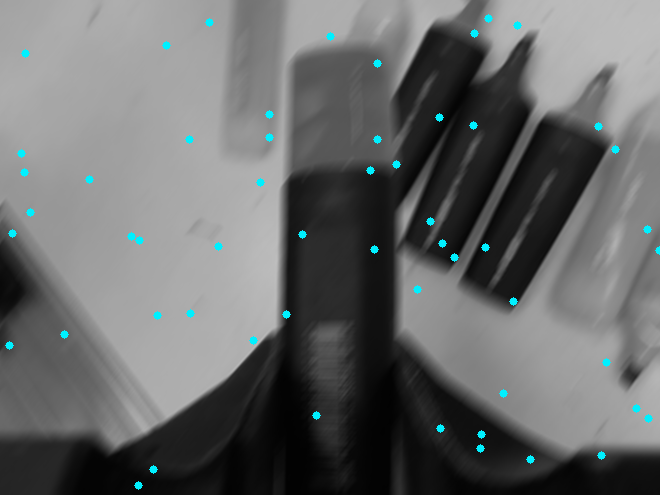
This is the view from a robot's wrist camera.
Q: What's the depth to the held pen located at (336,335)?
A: 11.4 cm
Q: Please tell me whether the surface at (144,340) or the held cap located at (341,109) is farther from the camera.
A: The surface at (144,340)
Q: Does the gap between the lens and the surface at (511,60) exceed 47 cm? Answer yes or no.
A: No
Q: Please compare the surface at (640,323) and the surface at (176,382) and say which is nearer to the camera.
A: The surface at (640,323)
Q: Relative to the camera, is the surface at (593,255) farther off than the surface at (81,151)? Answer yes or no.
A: No
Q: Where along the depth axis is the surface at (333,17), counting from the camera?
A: 26.2 cm
